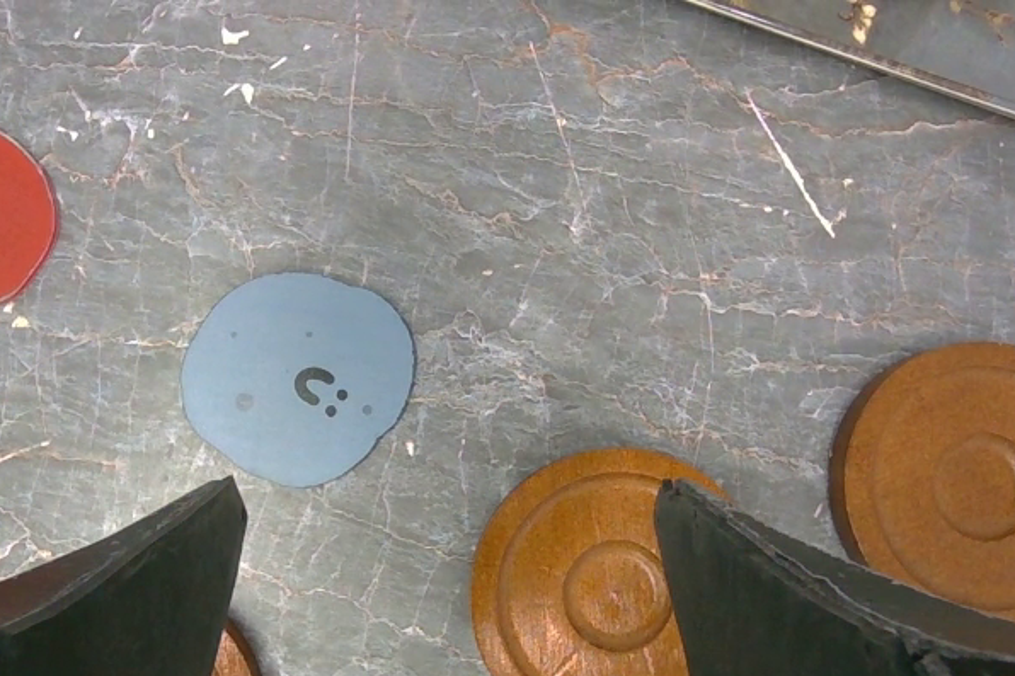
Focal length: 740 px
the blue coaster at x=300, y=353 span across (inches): 3.2
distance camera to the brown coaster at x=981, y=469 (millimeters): 274
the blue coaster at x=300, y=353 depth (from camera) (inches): 11.2
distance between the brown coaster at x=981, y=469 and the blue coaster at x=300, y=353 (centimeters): 26.2
